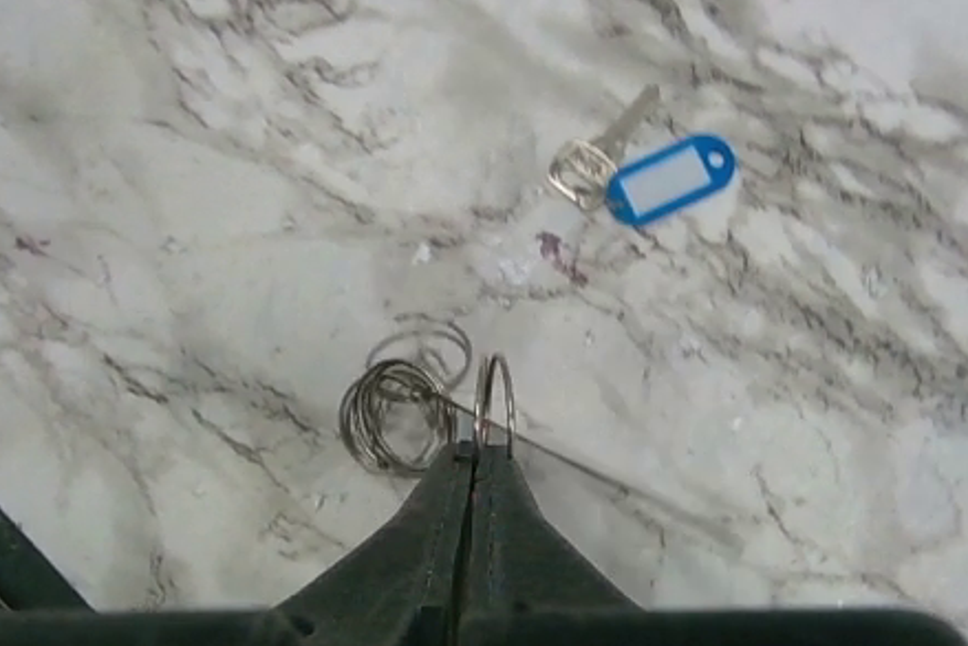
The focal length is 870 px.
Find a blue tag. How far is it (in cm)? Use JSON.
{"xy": [682, 173], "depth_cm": 31.1}
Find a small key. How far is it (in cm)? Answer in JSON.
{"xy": [581, 170], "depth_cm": 31.6}
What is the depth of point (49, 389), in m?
0.322
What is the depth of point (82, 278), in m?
0.327
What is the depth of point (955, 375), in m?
0.296
